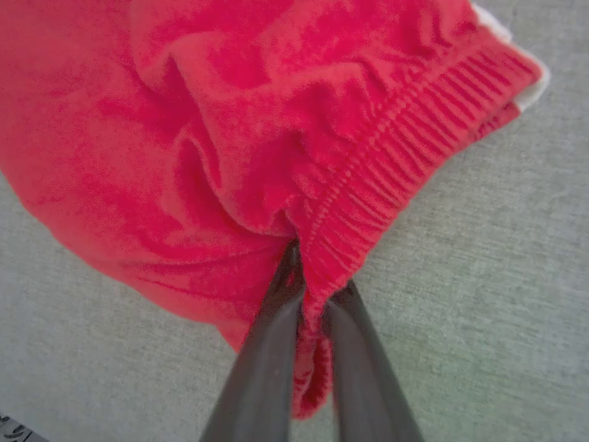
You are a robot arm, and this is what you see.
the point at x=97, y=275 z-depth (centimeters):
12.3
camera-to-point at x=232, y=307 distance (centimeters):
10.3
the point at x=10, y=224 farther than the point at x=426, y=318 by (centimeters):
4.2
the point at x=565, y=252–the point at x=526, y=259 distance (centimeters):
1.1
